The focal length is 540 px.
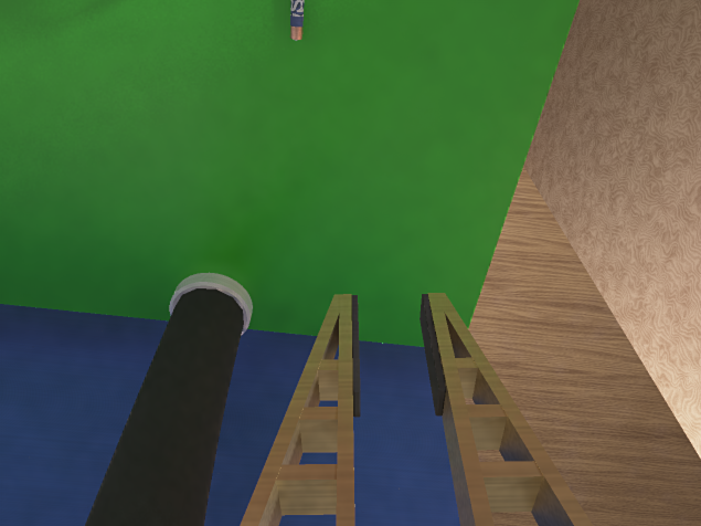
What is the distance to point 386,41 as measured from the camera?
1.498 ft

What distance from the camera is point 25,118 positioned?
497mm

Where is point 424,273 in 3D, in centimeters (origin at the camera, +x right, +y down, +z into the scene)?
(8.1, 1.2, 59.4)

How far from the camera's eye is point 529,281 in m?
1.693

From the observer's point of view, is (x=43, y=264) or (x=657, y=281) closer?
(x=43, y=264)

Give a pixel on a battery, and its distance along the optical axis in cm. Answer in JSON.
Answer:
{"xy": [296, 18], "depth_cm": 43.7}

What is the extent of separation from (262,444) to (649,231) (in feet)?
1.854

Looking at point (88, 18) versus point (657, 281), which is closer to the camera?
point (88, 18)

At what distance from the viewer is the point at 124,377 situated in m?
0.638

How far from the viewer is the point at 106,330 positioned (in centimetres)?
69.6

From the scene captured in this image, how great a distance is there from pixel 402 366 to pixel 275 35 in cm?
43.7

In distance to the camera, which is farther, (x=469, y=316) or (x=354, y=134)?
(x=469, y=316)

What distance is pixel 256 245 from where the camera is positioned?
1.885 ft

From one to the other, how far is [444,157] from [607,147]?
467 mm

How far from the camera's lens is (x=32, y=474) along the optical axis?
526 millimetres

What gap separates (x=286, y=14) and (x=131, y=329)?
0.453 meters

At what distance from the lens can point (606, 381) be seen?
6.386 ft

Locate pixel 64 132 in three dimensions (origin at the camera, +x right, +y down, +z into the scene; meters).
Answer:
(-0.267, -0.122, 0.504)
